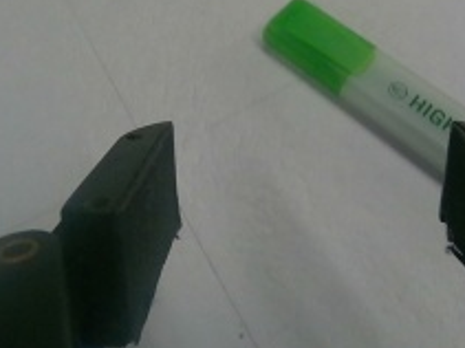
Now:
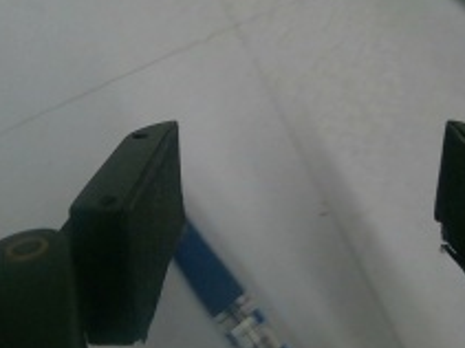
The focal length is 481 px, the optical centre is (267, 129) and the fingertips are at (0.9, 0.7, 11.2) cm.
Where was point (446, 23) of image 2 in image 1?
[345, 140]
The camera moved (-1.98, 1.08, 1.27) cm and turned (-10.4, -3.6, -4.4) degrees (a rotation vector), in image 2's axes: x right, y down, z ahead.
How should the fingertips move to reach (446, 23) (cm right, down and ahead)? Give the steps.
Match in image 1: (345, 140)
Lens distortion: small
With the camera's turn undone = (345, 140) rotated by (10.4, 3.6, 4.4) degrees = (380, 59)
Parallax in x = 380 - 446 = -66 px
Pixels from centre = 380 - 267 = 113 px
Depth = (focal length · move right - pixels from centre · move ahead) / parallax = (481 · (-1.98) - 113 · 1.27) / (-66) = (-952.38 - 143.51) / (-66) = -1095.89 / (-66) = 16.6 cm
Right of the camera = (x - centre x) · depth / focal length = (446 - 267) · 16.6 / 481 = 6.2 cm
Down from the camera = (y - centre y) · depth / focal length = (23 - 129) · 16.6 / 481 = -3.7 cm
Offset = (right, down, depth) - fingertips = (6.2, -3.7, 16.6) - (0.9, 0.7, 11.2) = (5.3, -4.4, 5.4) cm
Between the fingers? no
